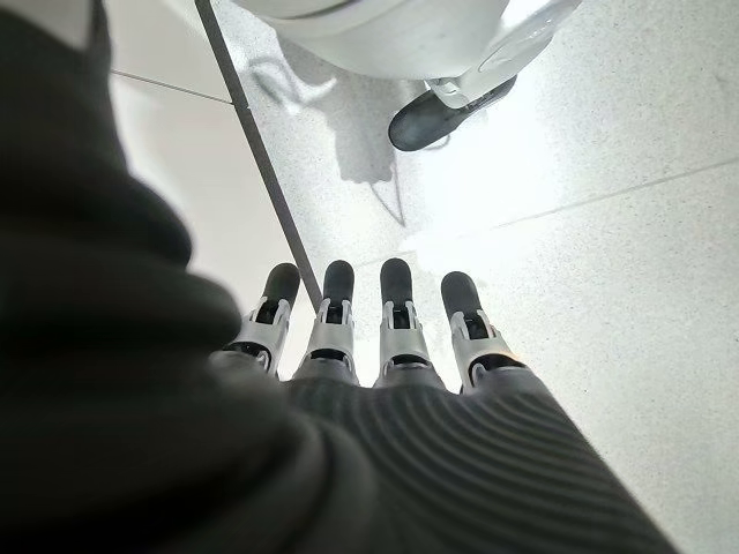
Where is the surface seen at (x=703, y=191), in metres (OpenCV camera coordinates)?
(0.495, -0.121, 0.452)

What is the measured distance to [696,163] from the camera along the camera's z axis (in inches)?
17.51

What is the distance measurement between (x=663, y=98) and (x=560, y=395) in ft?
1.48

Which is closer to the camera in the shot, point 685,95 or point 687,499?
point 685,95

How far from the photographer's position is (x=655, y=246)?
48.8cm

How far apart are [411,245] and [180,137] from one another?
0.35 metres

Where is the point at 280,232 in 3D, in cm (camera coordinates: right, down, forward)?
(-8.2, -6.7, 48.2)

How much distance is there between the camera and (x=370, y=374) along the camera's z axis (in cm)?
60.4

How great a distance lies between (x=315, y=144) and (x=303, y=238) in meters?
0.15

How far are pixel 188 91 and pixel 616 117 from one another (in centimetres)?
54.4

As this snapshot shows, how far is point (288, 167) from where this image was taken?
548mm

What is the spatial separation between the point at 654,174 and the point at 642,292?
0.17 metres

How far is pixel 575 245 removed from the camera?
51.1 centimetres

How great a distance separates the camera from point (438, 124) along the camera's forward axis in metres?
0.48

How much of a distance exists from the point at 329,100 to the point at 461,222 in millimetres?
271

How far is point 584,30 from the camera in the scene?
43.0cm

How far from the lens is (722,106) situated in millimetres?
416

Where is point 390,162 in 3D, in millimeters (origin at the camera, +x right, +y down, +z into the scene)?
(80, -181, 525)

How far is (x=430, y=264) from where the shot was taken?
0.55 m
